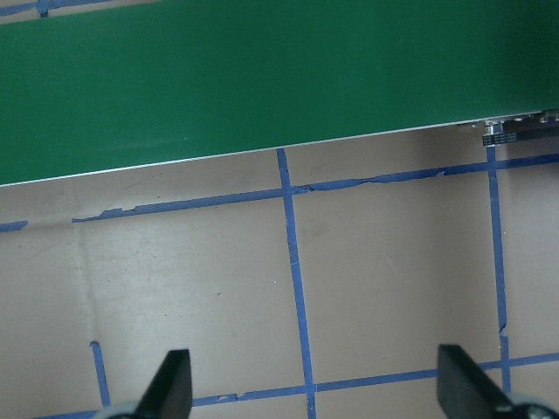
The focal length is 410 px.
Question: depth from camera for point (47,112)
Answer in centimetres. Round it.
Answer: 39cm.

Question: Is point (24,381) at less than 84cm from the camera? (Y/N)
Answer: Y.

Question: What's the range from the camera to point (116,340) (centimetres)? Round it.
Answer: 48cm.

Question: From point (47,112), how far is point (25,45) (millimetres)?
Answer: 65mm.

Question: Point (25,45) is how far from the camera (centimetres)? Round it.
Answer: 38cm.

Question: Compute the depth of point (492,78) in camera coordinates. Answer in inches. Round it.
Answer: 15in.

